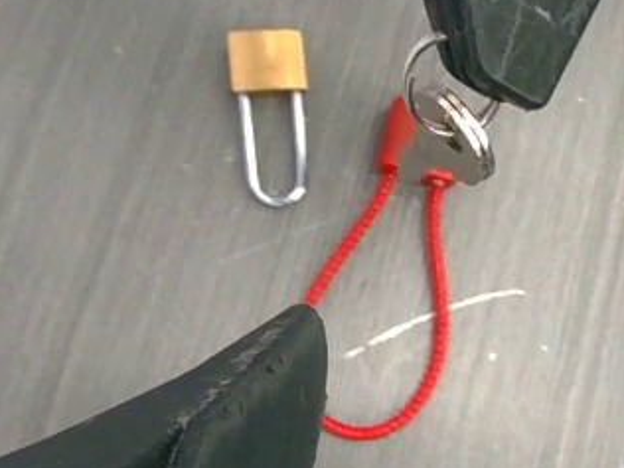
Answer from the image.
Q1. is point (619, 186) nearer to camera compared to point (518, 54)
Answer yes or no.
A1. No

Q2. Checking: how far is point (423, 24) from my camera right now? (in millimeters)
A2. 380 mm

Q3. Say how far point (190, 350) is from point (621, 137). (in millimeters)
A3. 207 mm

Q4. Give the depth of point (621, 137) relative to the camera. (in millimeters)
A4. 372 mm

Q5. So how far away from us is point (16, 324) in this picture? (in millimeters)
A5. 352 mm

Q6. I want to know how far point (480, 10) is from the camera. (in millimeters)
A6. 107 mm

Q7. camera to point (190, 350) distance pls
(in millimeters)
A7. 350 mm

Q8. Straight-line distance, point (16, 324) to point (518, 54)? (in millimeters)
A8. 282 mm

